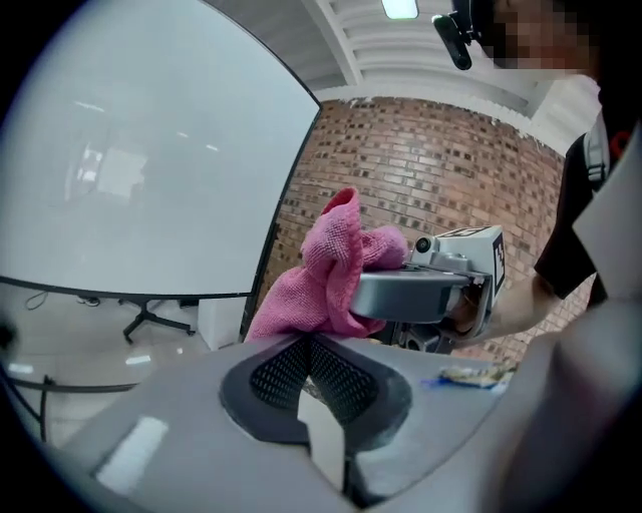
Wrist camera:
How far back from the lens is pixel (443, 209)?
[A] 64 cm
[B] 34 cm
A
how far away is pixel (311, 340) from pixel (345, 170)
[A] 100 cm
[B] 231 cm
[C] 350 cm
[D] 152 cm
A
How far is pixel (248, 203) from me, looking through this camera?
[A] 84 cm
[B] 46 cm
B
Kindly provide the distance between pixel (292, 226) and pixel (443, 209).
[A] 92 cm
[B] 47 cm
A
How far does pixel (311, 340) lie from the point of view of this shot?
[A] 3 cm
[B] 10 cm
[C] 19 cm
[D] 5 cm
B
